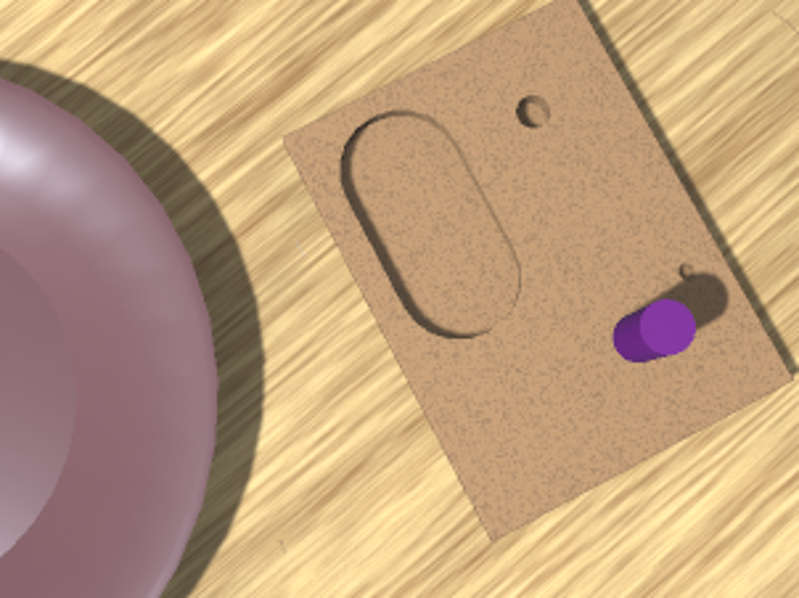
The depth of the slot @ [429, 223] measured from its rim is 0.5 cm.
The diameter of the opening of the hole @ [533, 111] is 0.9 cm.
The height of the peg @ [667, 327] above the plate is 2.8 cm.
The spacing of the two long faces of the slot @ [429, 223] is 3.2 cm.
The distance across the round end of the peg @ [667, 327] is 1.2 cm.
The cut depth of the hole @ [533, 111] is 0.6 cm.
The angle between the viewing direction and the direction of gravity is 7 degrees.
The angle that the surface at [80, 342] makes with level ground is 24 degrees.
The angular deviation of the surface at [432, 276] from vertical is 90 degrees.
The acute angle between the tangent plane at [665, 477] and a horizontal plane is 0 degrees.
